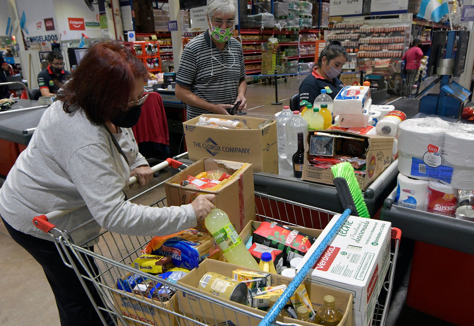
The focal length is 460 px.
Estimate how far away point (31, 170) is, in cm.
193.3
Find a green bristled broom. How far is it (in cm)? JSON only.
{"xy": [352, 186], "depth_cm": 209.9}
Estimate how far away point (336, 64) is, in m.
3.718
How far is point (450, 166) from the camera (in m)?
2.007
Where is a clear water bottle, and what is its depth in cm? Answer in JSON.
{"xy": [293, 134], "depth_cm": 269.1}
